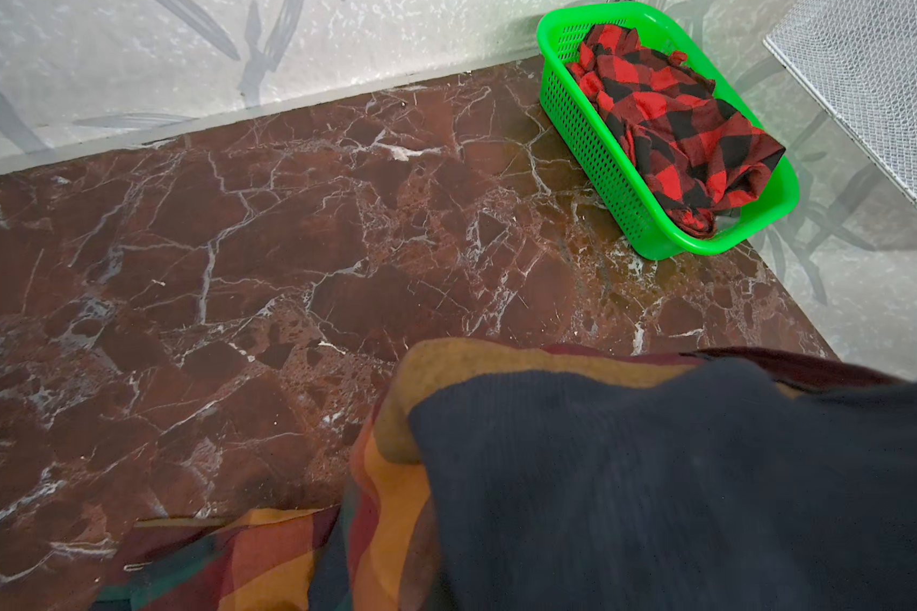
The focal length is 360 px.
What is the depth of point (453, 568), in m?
0.064
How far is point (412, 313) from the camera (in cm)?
39.5
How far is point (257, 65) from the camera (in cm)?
42.8
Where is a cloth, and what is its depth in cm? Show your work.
Position in the image: (703, 157)
Edges: (580, 45), (747, 202)
Size in pixels = √((747 − 580)² + (202 − 45)²) = 229 px
Actual size ≈ 31.4 cm
Depth = focal length × actual size ÷ size in pixels = 360 × 31.4 ÷ 229 = 49.4 cm
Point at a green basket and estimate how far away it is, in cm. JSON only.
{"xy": [653, 233], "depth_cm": 44.8}
